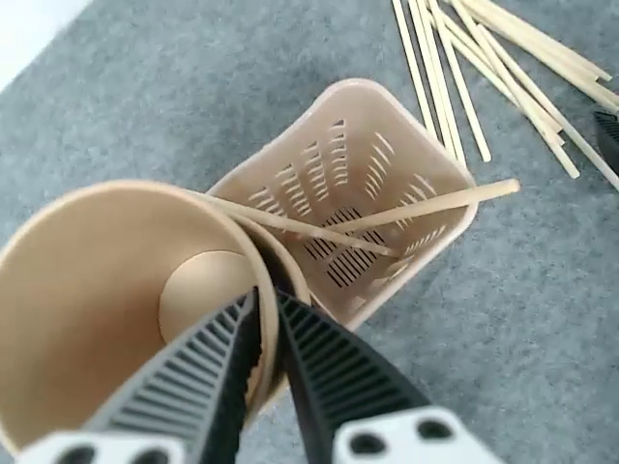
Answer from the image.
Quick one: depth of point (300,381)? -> 98 mm.
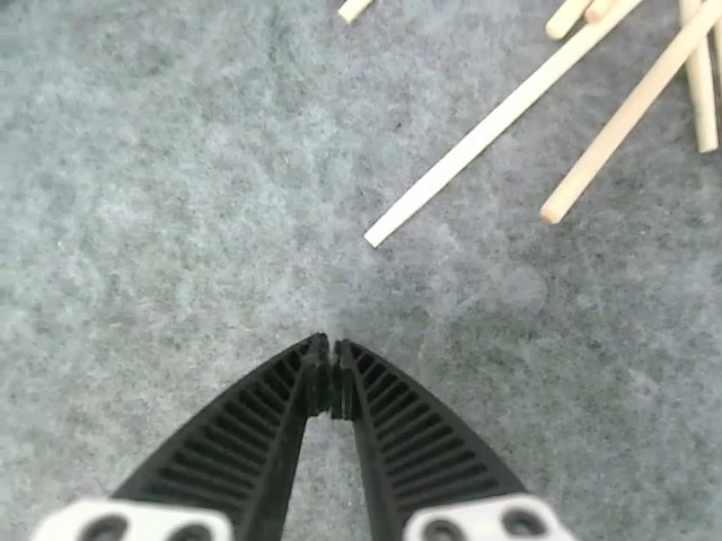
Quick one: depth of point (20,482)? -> 137 mm.
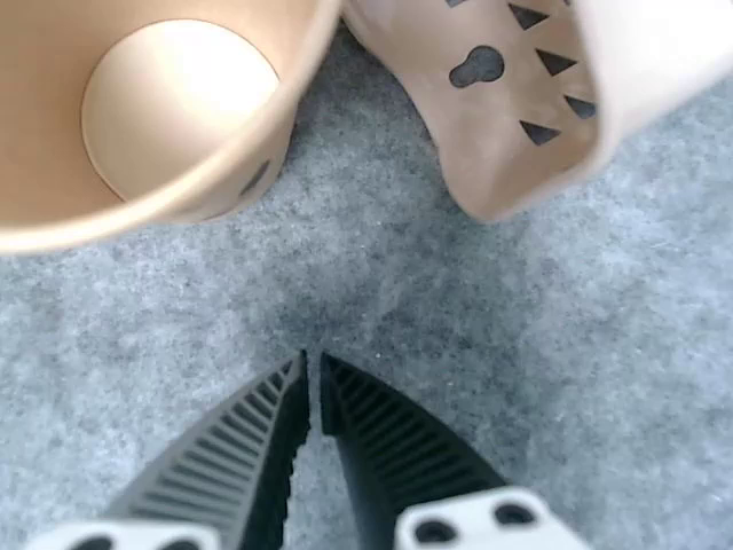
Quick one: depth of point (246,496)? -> 81 mm.
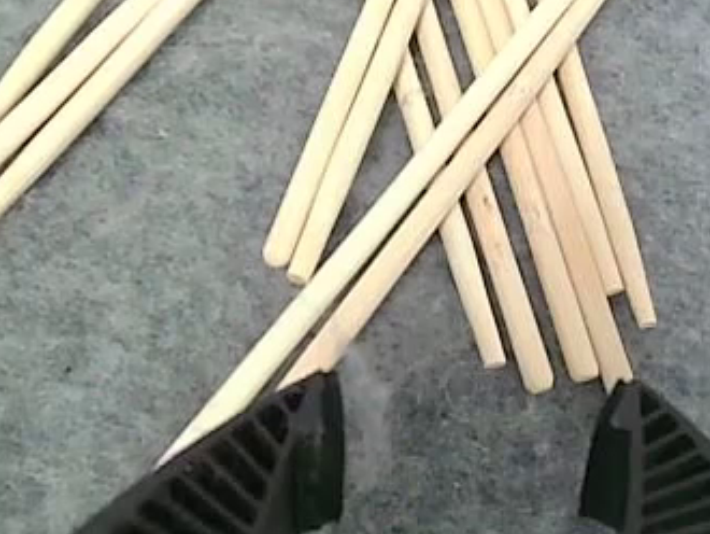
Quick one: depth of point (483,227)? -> 190 mm.
